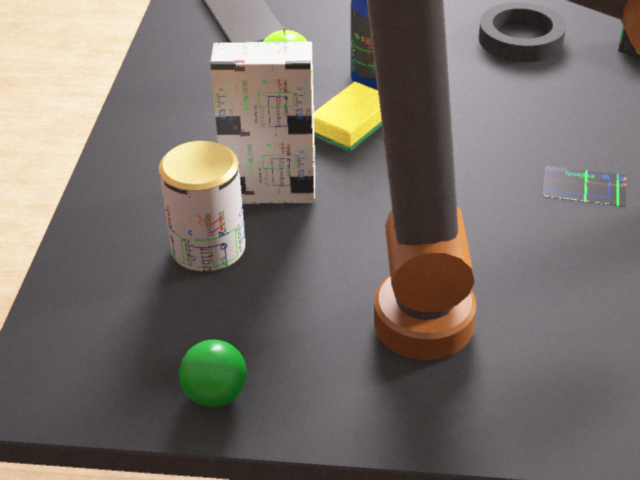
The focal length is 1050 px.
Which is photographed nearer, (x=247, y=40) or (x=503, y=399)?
(x=503, y=399)

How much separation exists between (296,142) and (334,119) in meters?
0.131

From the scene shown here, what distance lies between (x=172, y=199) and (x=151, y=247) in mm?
100

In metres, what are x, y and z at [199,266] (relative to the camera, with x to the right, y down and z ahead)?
(-0.117, 0.026, 1.016)

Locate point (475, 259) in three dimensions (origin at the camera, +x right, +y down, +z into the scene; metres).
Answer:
(0.153, 0.019, 1.033)

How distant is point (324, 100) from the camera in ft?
4.086

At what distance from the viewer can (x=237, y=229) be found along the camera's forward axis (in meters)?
1.011

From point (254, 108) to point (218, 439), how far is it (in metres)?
0.332

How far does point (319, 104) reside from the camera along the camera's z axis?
4.066 ft

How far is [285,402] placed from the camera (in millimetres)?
901

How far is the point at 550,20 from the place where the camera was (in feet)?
4.374

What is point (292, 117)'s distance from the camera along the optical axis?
102.9 cm

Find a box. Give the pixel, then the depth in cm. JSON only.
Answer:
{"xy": [267, 117], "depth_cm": 103.0}

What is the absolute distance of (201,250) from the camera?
3.286ft

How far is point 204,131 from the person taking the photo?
47.33 inches

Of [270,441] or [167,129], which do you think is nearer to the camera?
[270,441]

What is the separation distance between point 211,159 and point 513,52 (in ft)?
1.609
